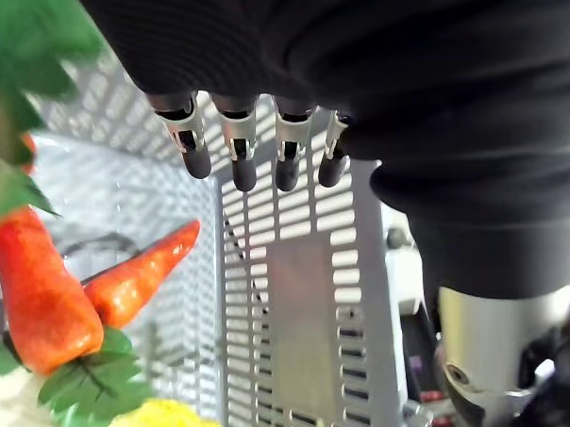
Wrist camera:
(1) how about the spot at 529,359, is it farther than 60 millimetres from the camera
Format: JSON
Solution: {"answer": true}
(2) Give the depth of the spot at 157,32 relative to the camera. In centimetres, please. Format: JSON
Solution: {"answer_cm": 7.3}
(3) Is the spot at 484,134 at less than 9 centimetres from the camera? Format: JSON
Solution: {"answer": true}
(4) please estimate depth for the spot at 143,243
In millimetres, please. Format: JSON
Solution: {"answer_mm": 292}
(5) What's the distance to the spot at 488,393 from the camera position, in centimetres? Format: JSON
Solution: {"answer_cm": 10.1}
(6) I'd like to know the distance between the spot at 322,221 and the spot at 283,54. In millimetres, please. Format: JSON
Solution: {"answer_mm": 183}
